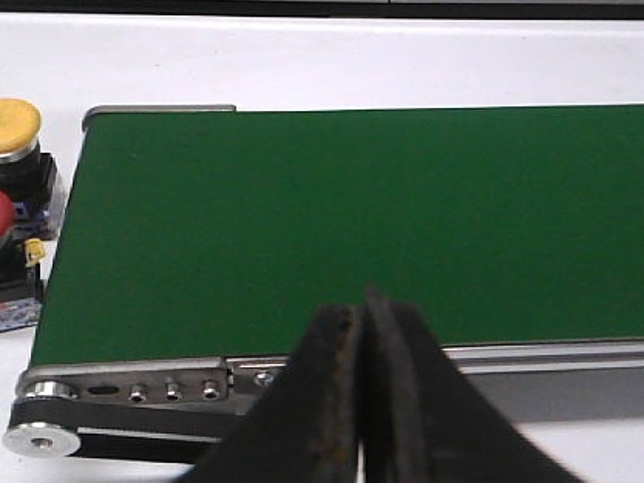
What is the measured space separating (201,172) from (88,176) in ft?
0.178

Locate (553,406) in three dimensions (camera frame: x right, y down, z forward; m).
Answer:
(0.114, 0.081, 0.377)

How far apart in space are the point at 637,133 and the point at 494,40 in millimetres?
191

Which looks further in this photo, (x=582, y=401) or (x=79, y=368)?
(x=582, y=401)

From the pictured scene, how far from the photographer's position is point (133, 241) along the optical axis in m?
0.351

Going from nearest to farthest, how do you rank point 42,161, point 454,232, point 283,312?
1. point 283,312
2. point 454,232
3. point 42,161

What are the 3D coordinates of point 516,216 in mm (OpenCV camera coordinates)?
(94, -12, 363)

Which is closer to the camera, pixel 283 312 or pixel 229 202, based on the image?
pixel 283 312

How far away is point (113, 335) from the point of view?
1.049 ft

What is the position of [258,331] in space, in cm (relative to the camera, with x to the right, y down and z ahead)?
(-2.6, 3.7, 32.2)

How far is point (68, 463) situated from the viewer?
35.9cm

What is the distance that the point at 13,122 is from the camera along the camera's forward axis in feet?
1.278

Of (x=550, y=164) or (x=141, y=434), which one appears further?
(x=550, y=164)

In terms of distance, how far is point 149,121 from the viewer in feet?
1.310

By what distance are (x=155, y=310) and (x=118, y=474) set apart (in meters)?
0.083

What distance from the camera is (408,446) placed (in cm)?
8.0

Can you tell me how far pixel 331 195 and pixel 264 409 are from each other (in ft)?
0.943

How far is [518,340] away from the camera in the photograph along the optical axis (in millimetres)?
320

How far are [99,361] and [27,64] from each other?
11.85 inches

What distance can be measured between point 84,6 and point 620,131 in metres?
0.399

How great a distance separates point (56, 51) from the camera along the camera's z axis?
539 millimetres

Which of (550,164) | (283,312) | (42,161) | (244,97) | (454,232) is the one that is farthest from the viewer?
(244,97)

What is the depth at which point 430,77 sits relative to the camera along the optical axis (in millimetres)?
533
